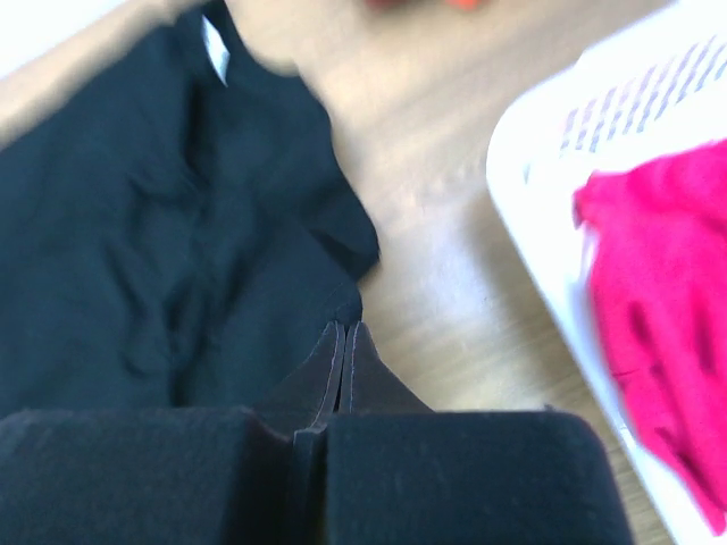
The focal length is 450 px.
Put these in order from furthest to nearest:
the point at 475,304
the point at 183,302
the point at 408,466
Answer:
the point at 183,302, the point at 475,304, the point at 408,466

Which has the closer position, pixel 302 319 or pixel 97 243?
pixel 302 319

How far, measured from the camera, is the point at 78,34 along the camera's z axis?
39.8 cm

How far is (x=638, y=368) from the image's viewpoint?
17.3cm

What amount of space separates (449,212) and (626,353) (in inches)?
6.60

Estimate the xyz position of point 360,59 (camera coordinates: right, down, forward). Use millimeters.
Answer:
(-5, -167, 343)

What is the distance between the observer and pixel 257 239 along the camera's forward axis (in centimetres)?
33.9

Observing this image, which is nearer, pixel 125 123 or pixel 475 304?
pixel 475 304

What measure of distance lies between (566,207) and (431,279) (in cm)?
11.6

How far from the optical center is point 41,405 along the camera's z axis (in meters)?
0.35

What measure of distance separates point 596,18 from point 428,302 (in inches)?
9.23

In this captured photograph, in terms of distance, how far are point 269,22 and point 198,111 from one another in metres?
0.10

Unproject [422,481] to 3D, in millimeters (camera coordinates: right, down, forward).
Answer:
(4, 14, 31)

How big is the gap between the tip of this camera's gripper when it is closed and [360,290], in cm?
17.4

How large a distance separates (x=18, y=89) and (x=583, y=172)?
1.576 feet

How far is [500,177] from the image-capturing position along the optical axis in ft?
0.69

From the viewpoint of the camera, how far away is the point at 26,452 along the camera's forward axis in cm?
3.2

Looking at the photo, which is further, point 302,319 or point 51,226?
point 51,226

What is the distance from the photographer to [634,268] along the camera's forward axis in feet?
0.57

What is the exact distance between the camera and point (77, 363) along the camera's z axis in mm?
355

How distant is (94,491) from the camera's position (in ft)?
0.10

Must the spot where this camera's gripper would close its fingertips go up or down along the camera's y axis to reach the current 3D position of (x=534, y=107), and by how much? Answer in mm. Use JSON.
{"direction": "up", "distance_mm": 100}

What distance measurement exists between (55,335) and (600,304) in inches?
15.61

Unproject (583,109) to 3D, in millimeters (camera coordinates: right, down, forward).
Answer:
(107, -81, 217)

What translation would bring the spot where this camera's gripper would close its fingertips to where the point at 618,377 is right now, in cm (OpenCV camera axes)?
(10.7, 2.1, 2.7)

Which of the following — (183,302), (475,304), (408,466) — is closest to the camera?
(408,466)

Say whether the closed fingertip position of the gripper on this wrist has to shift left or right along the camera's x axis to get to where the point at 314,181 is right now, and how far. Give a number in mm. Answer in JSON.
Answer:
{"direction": "left", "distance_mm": 33}
